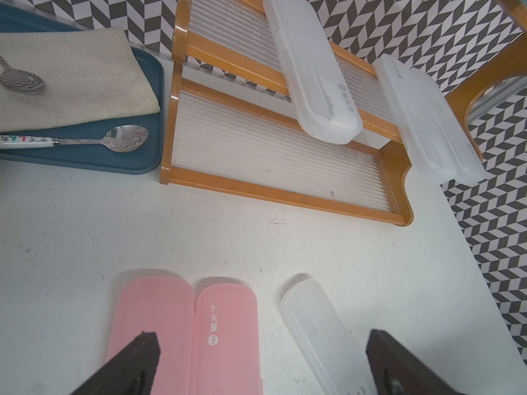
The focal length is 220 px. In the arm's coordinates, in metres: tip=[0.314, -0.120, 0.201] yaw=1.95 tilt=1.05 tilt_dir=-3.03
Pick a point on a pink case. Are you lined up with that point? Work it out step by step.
Pink case: at (205, 364)
Going straight down, the gripper lands at: (180, 340)
Offset right in the image ≈ 0.030 m
Offset up in the image ≈ -0.021 m
Image right, in the arm's axes = (cos(yaw), sin(yaw)) = (cos(1.95), sin(1.95)) = (-0.370, 0.929)
Image up, in the arm's axes = (-sin(yaw), cos(yaw)) = (-0.929, -0.370)
Move = offset right × image right + offset up × image up = 0.030 × (-0.370, 0.929) + (-0.021) × (-0.929, -0.370) = (0.008, 0.036) m
New position = tip + move = (0.314, -0.120) + (0.008, 0.036) = (0.322, -0.084) m
Distance to move = √(0.008² + 0.036²) = 0.037 m
Lined up (within 0.02 m)? 0.037 ≥ 0.02, so no
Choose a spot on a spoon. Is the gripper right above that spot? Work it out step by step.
Spoon: at (21, 81)
Going straight down, the gripper lands at: (180, 340)
Offset right in the image ≈ -0.223 m
Offset up in the image ≈ 0.247 m
Image right, in the arm's axes = (cos(yaw), sin(yaw)) = (cos(1.95), sin(1.95)) = (-0.370, 0.929)
Image up, in the arm's axes = (-sin(yaw), cos(yaw)) = (-0.929, -0.370)
Move = offset right × image right + offset up × image up = -0.223 × (-0.370, 0.929) + 0.247 × (-0.929, -0.370) = (-0.147, -0.299) m
New position = tip + move = (0.314, -0.120) + (-0.147, -0.299) = (0.167, -0.419) m
Distance to move = √((-0.147)² + (-0.299)²) = 0.333 m
Lined up (within 0.02 m)? 0.333 ≥ 0.02, so no
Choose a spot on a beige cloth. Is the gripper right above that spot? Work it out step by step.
Beige cloth: at (85, 63)
Going straight down, the gripper lands at: (180, 340)
Offset right in the image ≈ -0.182 m
Offset up in the image ≈ 0.314 m
Image right, in the arm's axes = (cos(yaw), sin(yaw)) = (cos(1.95), sin(1.95)) = (-0.370, 0.929)
Image up, in the arm's axes = (-sin(yaw), cos(yaw)) = (-0.929, -0.370)
Move = offset right × image right + offset up × image up = -0.182 × (-0.370, 0.929) + 0.314 × (-0.929, -0.370) = (-0.224, -0.285) m
New position = tip + move = (0.314, -0.120) + (-0.224, -0.285) = (0.090, -0.405) m
Distance to move = √((-0.224)² + (-0.285)²) = 0.362 m
Lined up (within 0.02 m)? 0.362 ≥ 0.02, so no
